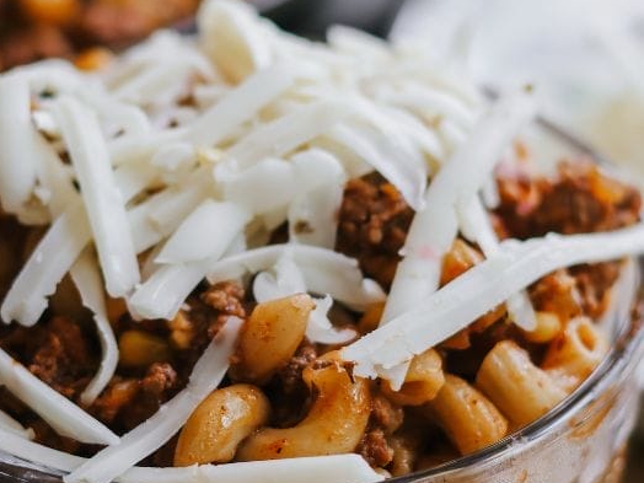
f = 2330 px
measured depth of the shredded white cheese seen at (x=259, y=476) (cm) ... 30.9
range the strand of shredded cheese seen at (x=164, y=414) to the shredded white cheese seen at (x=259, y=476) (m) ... 0.017
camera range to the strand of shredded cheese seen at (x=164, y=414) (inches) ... 12.5
